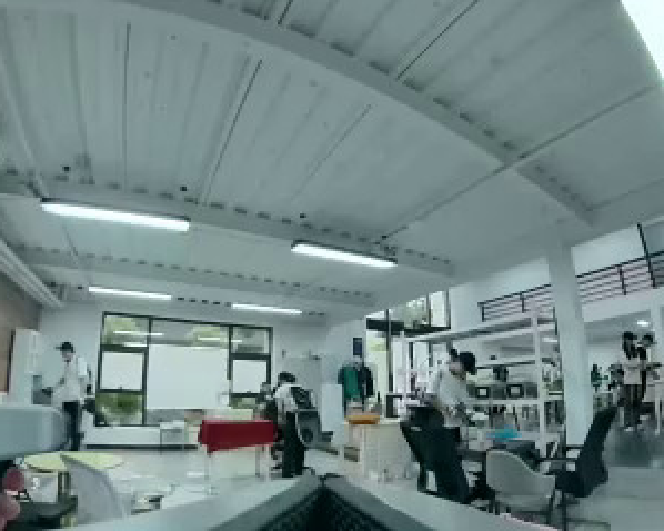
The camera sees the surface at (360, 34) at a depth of 159cm.
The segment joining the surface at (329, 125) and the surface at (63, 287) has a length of 550cm.
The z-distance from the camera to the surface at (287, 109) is 208cm.
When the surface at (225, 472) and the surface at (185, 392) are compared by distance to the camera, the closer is the surface at (225, 472).
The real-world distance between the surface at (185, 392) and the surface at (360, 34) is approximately 551cm.
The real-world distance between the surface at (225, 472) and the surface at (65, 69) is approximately 461cm.
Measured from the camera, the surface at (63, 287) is 490cm away.
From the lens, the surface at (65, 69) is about 155cm away.
